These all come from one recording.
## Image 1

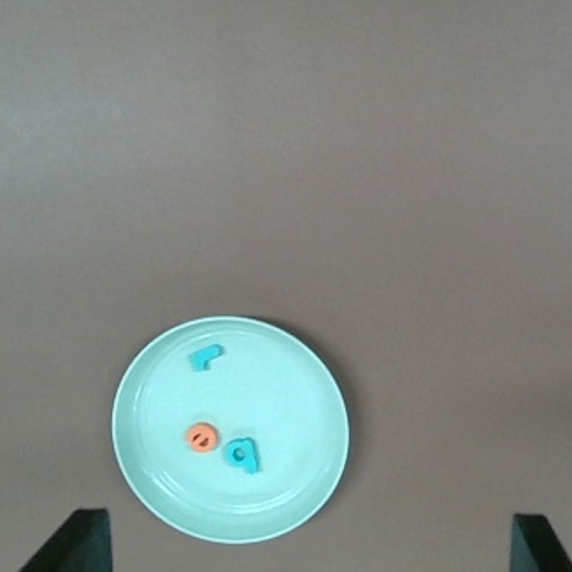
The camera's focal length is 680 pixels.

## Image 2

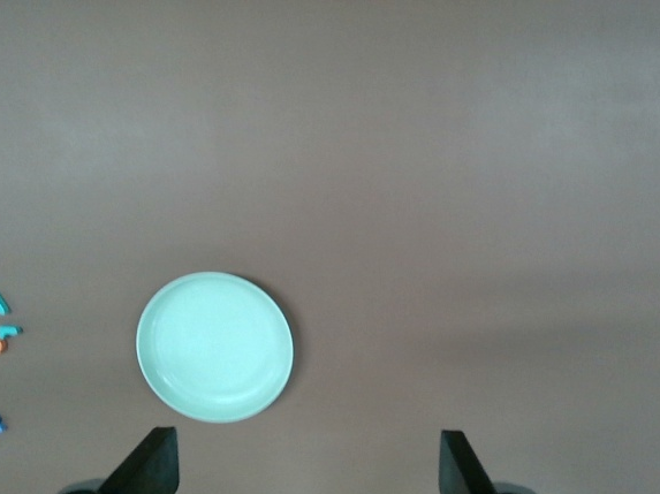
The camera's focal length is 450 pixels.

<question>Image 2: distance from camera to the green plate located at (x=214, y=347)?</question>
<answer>Close to 58.3 centimeters.</answer>
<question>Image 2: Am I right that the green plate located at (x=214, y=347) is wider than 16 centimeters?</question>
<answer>yes</answer>
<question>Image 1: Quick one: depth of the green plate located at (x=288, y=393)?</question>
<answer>Somewhere near 57.7 centimeters.</answer>
